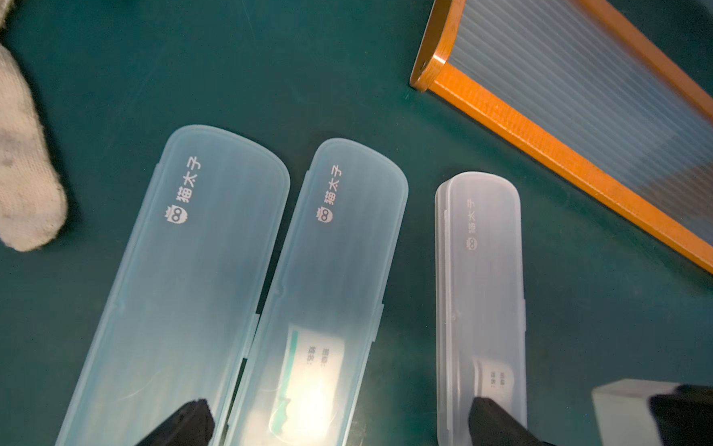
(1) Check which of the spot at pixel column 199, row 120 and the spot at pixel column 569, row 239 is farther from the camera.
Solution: The spot at pixel column 569, row 239.
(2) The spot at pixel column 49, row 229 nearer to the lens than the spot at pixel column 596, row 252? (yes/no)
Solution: Yes.
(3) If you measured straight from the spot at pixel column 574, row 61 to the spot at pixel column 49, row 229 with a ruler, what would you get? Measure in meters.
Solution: About 0.427m.
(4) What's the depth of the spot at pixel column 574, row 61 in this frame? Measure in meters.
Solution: About 0.287m.
